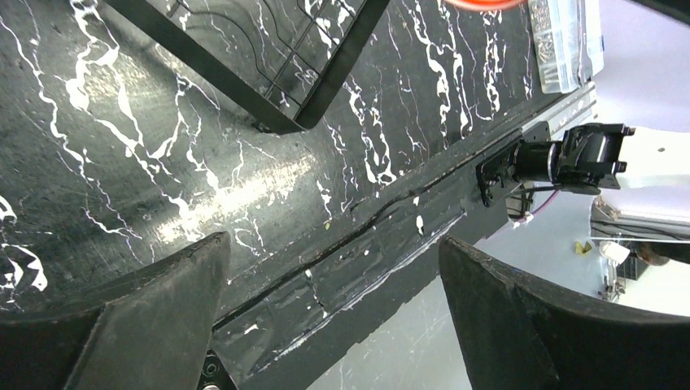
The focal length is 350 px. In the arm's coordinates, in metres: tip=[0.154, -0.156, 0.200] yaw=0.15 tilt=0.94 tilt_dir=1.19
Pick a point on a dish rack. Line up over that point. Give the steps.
Dish rack: pixel (272, 49)
Where the gripper would land: (209, 199)
Gap right in the picture: about 0.060 m
Gap up in the picture: about 0.136 m
Picture right, in the arm's axes = (cos(yaw), sin(yaw)) = (cos(0.15), sin(0.15)) = (0.989, 0.149)
Picture up, in the arm's axes = (-sin(yaw), cos(yaw)) = (-0.149, 0.989)
Move = gap right * picture right + gap up * picture up = 0.060 * (0.989, 0.149) + 0.136 * (-0.149, 0.989) = (0.039, 0.143) m
New position = tip + move = (0.154, -0.156) + (0.039, 0.143) = (0.193, -0.013) m
Distance to move = sqrt(0.039^2 + 0.143^2) = 0.148 m
Lined up already (within 0.02 m)? 0.148 >= 0.02, so no
